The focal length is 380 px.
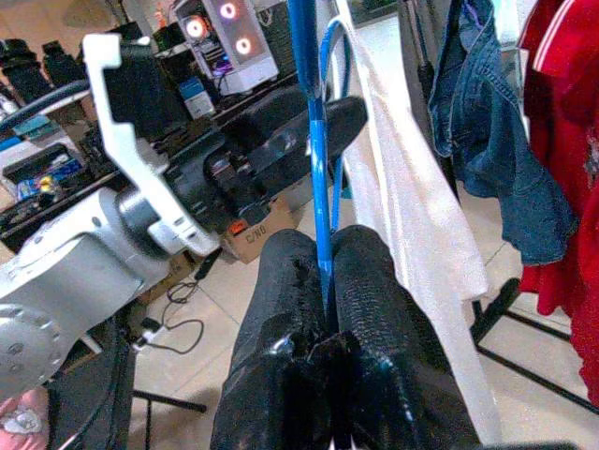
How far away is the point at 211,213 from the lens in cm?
18.3

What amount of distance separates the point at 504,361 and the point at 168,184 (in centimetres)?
103.2

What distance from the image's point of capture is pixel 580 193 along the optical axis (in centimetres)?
53.1

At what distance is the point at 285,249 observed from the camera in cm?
8.1

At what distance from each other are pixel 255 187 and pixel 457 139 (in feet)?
1.617

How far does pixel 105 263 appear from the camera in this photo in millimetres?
185

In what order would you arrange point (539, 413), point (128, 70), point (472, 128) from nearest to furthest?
point (128, 70)
point (472, 128)
point (539, 413)

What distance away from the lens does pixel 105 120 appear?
0.156 m

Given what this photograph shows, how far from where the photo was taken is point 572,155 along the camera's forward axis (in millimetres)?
523

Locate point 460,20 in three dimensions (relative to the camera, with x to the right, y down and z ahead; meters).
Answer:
(0.244, -0.304, 0.574)

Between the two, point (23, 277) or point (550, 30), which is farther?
point (550, 30)

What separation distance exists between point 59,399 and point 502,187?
3.753ft

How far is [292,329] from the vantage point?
0.061 metres

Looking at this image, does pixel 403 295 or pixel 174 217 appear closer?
pixel 403 295

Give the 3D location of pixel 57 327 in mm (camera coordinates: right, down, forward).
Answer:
(-121, 53, 186)

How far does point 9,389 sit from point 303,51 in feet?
0.716

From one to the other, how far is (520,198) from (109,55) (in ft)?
1.898

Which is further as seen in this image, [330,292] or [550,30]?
[550,30]

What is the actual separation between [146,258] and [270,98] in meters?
0.103

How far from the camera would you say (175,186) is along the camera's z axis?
173 millimetres

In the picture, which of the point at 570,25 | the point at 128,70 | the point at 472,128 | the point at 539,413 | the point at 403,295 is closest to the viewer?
the point at 403,295

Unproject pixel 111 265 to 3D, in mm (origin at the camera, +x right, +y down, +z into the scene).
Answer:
(-94, 23, 187)

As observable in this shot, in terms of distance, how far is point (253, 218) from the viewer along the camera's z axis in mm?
192
